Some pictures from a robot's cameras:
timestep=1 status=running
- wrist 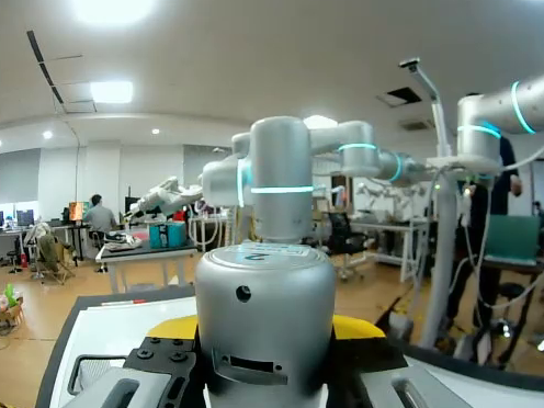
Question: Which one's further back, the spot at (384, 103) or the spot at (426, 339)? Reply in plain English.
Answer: The spot at (384, 103) is farther.

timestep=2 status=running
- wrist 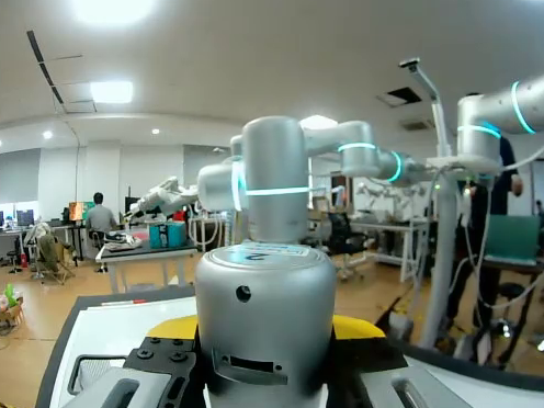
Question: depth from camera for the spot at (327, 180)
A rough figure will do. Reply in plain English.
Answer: 5.4 metres.

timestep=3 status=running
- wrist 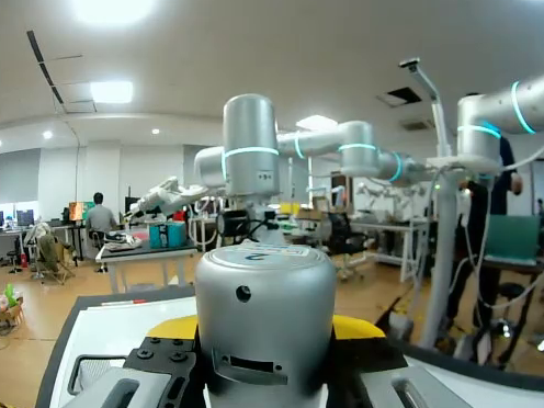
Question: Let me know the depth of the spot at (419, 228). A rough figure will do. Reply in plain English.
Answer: Close to 2.9 metres.

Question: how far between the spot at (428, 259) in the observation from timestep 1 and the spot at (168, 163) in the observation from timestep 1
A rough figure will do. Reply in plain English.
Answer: Approximately 5.3 metres.

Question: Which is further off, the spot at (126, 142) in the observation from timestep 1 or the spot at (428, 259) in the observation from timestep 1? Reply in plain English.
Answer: My answer is the spot at (126, 142) in the observation from timestep 1.

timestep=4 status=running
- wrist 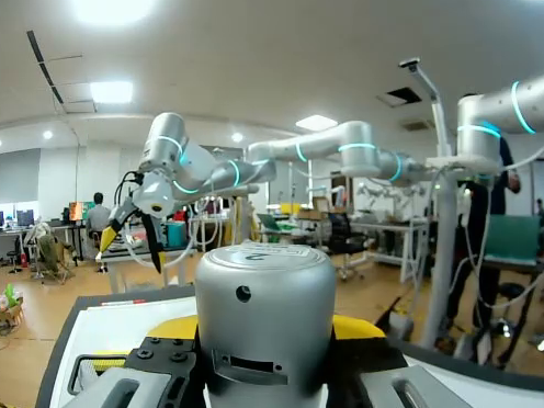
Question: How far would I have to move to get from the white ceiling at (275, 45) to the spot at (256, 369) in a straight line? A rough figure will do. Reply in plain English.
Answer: About 2.5 metres.

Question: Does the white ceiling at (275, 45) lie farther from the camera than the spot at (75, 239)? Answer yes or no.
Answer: no

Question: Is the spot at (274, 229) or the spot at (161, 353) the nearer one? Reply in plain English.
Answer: Should be the spot at (161, 353).

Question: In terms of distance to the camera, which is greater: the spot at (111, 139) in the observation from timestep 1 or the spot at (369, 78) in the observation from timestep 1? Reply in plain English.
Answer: the spot at (111, 139) in the observation from timestep 1

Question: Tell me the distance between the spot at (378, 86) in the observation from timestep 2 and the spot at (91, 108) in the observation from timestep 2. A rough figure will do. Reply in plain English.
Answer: I get 4.2 metres.

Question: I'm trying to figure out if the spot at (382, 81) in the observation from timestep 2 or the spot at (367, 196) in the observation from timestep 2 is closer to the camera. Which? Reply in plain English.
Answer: The spot at (382, 81) in the observation from timestep 2 is in front.

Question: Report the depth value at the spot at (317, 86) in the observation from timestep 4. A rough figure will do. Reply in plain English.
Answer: Around 2.8 metres.

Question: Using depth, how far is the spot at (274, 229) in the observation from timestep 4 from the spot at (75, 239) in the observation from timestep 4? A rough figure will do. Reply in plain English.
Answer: About 4.0 metres apart.

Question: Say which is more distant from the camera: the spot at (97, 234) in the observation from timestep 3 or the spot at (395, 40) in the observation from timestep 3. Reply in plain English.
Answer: The spot at (97, 234) in the observation from timestep 3 is deeper.

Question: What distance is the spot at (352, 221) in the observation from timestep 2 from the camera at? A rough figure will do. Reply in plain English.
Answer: 3.5 metres, roughly.

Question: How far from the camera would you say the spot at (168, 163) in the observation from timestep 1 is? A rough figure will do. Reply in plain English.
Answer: Maybe 4.7 metres.

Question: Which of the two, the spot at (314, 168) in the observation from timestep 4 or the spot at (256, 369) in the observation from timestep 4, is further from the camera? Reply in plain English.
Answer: the spot at (314, 168) in the observation from timestep 4

